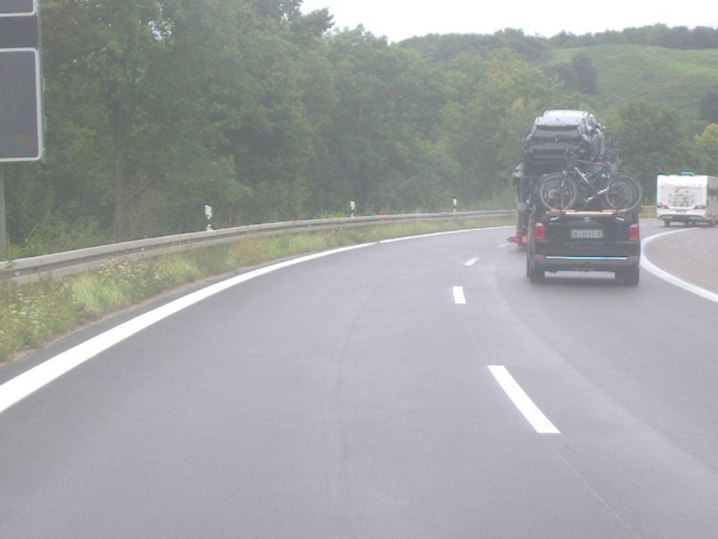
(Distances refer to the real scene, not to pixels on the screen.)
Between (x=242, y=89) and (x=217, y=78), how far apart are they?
1230mm

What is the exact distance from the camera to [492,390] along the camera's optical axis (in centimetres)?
1853

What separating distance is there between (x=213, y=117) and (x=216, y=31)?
4009 millimetres

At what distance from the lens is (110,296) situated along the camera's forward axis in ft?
92.8

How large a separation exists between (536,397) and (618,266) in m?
21.6

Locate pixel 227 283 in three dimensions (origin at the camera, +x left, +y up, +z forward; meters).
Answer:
(2.07, -0.22, 37.25)

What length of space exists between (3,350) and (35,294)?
12.8 feet

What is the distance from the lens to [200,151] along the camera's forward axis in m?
65.9

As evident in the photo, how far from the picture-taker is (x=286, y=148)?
260 feet

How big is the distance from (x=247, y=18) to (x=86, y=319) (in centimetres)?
5414

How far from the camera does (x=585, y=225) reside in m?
39.2

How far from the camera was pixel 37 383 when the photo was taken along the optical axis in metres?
18.4

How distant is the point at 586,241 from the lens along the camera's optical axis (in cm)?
3929

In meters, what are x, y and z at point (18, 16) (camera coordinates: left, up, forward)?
(4.84, 3.57, 33.19)

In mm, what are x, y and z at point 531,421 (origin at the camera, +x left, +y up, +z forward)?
(-1142, -1005, 15729)

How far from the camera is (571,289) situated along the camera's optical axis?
1549 inches

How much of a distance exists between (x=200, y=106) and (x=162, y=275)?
36507 mm

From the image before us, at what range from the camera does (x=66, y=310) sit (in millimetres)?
24258
